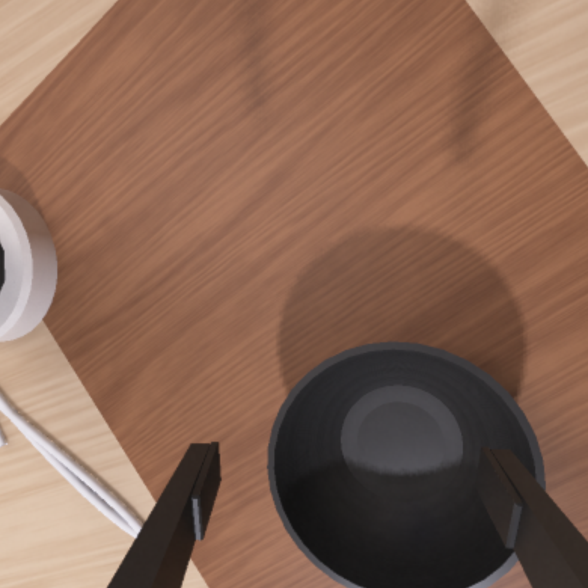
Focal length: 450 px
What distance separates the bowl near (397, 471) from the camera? 20.7 centimetres.
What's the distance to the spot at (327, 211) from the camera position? 21.8 centimetres.
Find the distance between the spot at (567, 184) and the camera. 19.1 centimetres.
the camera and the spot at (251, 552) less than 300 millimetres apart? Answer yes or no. Yes.
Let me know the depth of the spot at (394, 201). 21.0 centimetres.
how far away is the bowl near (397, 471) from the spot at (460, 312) 8.0 centimetres.
